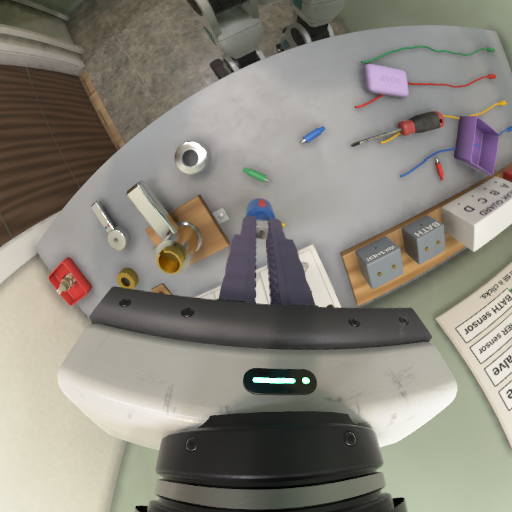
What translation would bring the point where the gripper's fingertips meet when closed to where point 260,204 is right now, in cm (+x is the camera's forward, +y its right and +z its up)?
(0.7, 0.0, 2.5)

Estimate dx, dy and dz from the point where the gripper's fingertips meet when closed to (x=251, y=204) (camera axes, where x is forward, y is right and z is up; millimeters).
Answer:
(25, -9, 29)

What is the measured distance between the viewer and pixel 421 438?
0.19 meters

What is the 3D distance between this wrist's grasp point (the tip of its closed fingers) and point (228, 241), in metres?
0.19

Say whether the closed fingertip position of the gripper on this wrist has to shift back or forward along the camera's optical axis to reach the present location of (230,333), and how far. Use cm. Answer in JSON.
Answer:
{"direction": "back", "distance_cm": 14.1}

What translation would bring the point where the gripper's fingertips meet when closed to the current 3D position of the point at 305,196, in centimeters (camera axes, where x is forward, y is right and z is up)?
(15.4, 7.7, 7.4)

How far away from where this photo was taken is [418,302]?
39.8 cm

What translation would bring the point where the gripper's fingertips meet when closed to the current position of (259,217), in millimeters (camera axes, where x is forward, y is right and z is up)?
(-1, -1, 11)

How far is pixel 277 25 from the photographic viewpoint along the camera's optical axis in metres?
0.74

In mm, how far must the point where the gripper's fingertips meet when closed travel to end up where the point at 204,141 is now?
208

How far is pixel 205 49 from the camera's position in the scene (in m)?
0.81

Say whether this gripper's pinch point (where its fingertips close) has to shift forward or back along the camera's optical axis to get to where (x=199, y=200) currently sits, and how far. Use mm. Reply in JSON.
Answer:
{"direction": "forward", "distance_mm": 138}

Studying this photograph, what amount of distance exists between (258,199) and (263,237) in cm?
6.2

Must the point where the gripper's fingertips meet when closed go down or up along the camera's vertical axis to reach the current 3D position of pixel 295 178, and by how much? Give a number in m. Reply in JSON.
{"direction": "up", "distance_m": 0.100}

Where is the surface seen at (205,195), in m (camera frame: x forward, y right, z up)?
(0.359, -0.083, 0.100)

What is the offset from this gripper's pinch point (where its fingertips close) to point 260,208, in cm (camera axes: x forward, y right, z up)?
(0.7, 0.0, 2.1)

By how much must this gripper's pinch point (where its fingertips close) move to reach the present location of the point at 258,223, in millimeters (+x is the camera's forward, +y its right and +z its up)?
(-8, -2, 4)

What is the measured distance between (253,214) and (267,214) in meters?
0.01

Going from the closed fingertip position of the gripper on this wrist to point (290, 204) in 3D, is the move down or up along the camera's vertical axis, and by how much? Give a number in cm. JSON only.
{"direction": "up", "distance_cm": 6.1}

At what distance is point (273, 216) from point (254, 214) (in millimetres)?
20
